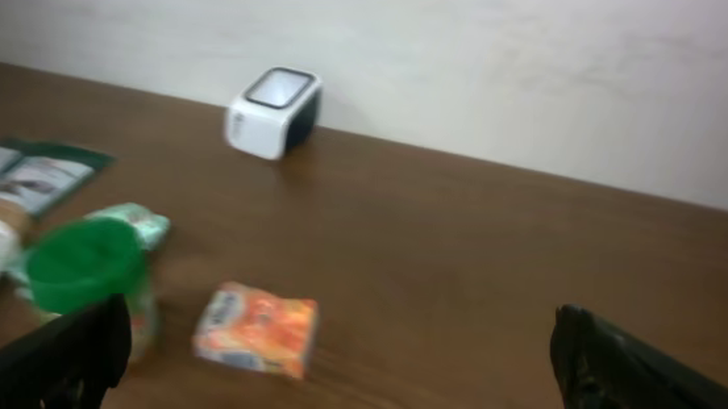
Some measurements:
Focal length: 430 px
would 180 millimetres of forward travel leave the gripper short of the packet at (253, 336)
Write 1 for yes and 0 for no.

0

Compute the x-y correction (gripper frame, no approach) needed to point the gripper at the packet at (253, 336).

It's 5.3 centimetres to the left and 15.0 centimetres down in the gripper's frame.

